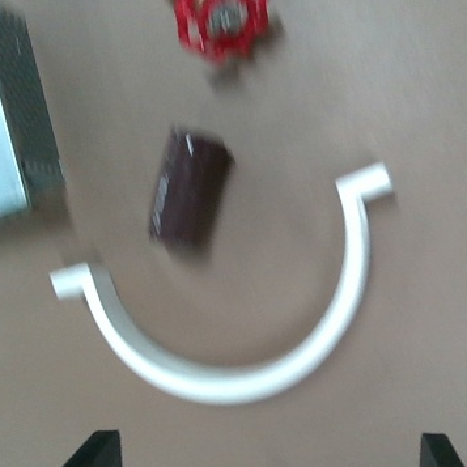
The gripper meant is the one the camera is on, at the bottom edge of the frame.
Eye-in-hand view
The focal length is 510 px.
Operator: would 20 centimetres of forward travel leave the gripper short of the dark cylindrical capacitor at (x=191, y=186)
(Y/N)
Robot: N
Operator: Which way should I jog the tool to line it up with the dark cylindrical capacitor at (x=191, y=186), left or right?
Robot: left
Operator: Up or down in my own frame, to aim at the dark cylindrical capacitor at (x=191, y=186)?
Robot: up
